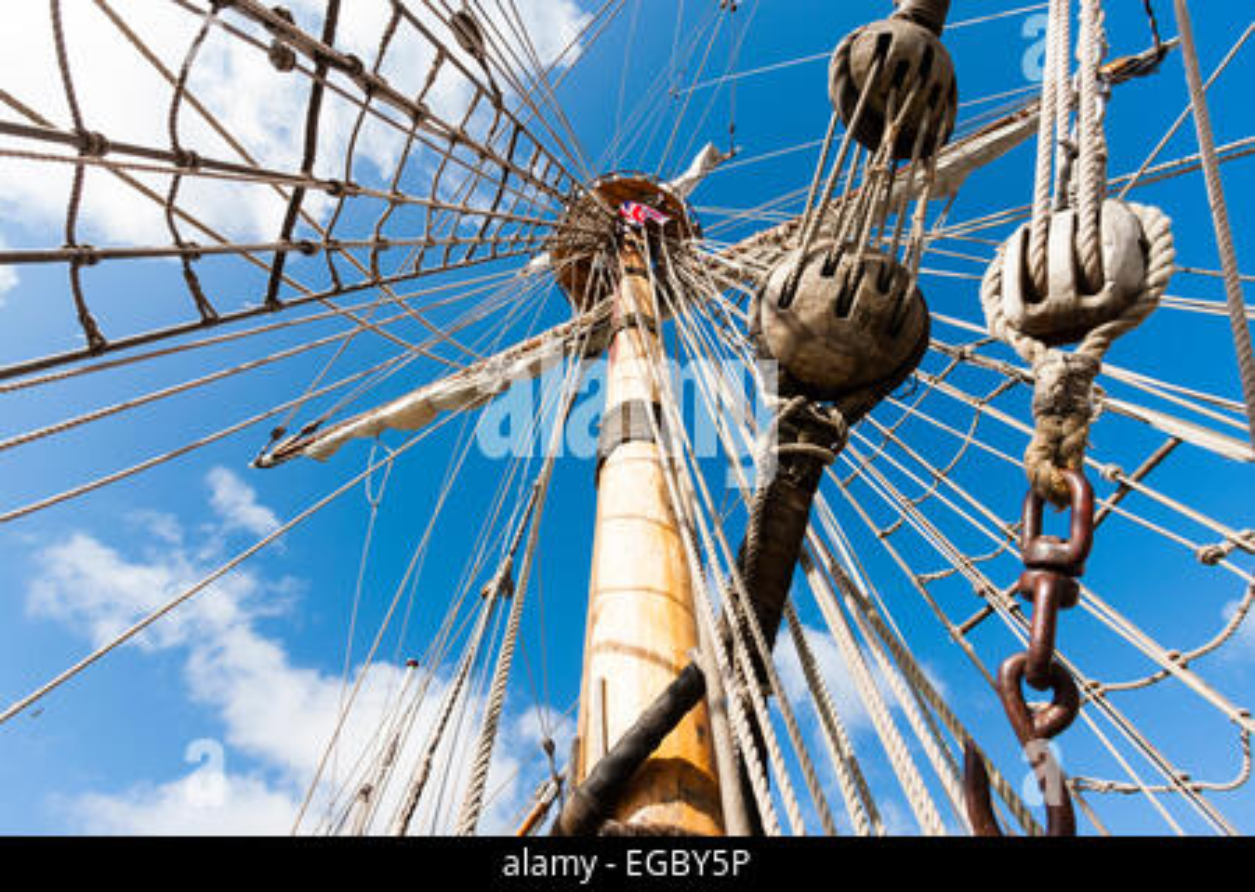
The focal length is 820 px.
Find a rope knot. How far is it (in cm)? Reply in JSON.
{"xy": [1061, 422], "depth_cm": 94.7}
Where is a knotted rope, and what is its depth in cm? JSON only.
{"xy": [1075, 366], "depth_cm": 96.8}
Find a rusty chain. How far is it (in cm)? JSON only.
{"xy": [1038, 662], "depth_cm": 82.0}
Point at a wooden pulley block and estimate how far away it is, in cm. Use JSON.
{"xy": [843, 319], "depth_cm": 142.7}
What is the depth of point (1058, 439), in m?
0.94
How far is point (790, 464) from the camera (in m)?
1.45
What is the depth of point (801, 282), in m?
1.49
